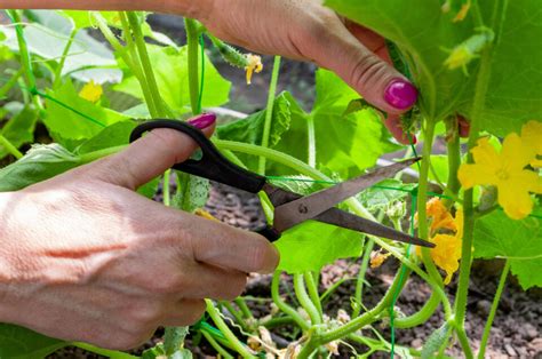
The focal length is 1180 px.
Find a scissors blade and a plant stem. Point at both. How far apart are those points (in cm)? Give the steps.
Scissors blade: pixel (331, 197), depth ≈ 59.1 cm
Plant stem: pixel (424, 200), depth ≈ 56.2 cm
Gap in the image plane ≈ 4.3 cm
Depth gap = 59.1 - 56.2 = 2.9 cm
Straight-line distance = √(gap in the image plane² + depth gap²) = √(4.3² + 2.9²) = 5.2 cm
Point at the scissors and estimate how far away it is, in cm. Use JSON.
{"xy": [286, 199], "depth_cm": 61.2}
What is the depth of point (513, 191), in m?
0.52
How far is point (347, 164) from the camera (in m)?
0.89
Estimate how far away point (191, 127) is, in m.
0.60
